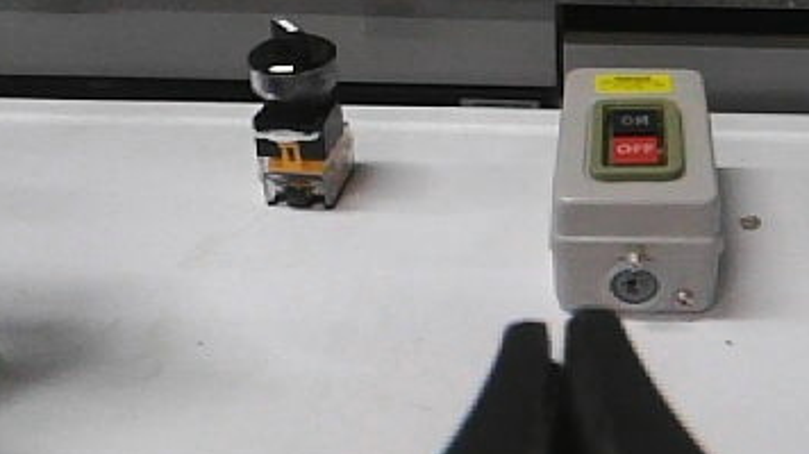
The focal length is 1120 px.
**What would you say the width of the grey switch box located at (637, 191) is?
A: 0.143 m
B: 0.089 m
C: 0.056 m
D: 0.227 m**
C: 0.056 m

